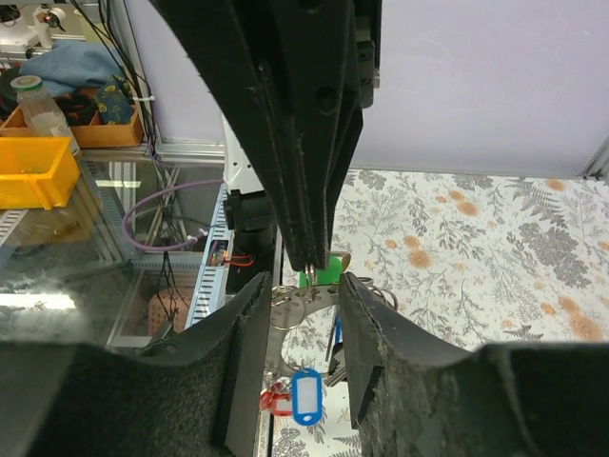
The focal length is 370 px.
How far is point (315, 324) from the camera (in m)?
0.54
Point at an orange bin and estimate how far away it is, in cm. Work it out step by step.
Position in the image: (34, 166)
Endpoints: (39, 138), (39, 207)
Size in the image = 207 - 138 = 69 px
Actual size ≈ 13.0 cm
Depth = focal length * actual size / size in the image = 370 * 13.0 / 69 = 69.7 cm
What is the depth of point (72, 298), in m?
0.55
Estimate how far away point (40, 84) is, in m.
0.65
